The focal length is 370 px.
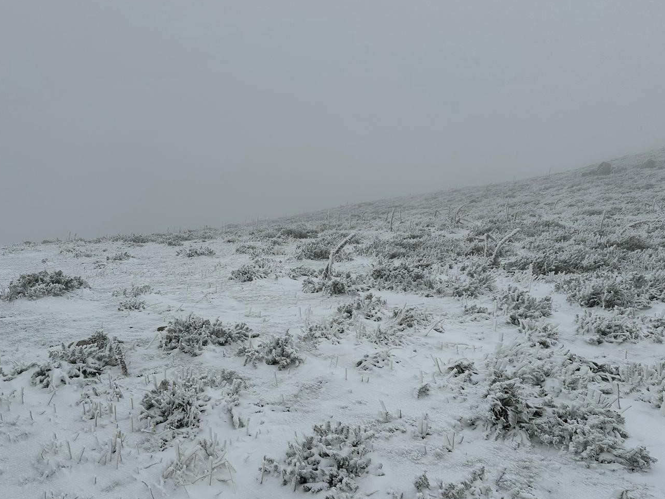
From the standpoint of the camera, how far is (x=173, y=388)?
13.5 feet

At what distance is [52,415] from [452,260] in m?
9.91

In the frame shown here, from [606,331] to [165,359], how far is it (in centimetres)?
659

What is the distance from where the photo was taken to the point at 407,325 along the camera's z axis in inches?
252

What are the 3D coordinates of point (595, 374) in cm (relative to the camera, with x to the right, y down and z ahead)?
(320, 156, 470)

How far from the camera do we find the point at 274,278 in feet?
32.9

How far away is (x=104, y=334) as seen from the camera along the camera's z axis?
5.42 m

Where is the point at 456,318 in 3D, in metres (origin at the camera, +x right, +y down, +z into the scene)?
(2.24, 1.29, 6.88)

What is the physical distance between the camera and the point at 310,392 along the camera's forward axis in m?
4.46

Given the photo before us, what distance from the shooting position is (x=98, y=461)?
3179 mm

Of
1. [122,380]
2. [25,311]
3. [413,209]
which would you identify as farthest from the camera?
[413,209]

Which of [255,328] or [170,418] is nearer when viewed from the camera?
[170,418]

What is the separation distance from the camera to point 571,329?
20.4ft

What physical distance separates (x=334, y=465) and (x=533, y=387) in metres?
2.56

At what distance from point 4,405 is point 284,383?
3.23m

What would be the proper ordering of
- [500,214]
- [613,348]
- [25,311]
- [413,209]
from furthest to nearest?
[413,209] → [500,214] → [25,311] → [613,348]

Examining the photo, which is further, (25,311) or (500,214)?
(500,214)

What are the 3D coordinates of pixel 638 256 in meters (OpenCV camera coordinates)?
(7.61, 0.23, 9.85)

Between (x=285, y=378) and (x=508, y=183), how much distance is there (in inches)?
1645

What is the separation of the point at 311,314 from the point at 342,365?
2.10m

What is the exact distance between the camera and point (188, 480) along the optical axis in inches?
120

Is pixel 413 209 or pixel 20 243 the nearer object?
pixel 20 243

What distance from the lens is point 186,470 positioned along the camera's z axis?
3.14 m
